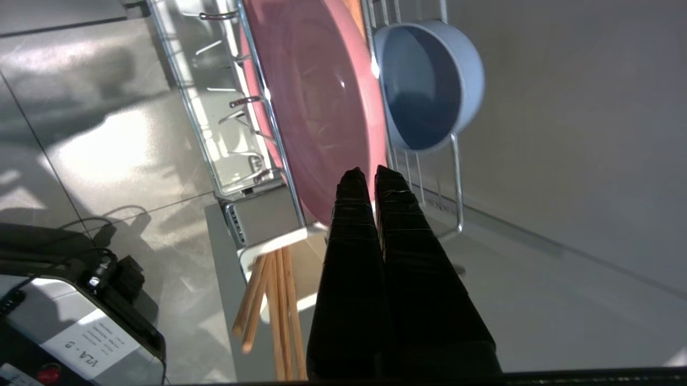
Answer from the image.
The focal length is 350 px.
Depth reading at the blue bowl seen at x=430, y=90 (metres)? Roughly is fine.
About 0.28m.
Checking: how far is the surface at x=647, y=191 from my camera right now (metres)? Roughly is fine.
About 0.28m.
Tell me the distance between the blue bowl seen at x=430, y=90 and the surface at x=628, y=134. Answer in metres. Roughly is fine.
About 0.16m.
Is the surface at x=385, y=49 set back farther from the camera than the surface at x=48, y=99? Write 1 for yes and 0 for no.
0
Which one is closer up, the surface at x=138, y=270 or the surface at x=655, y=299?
The surface at x=655, y=299.
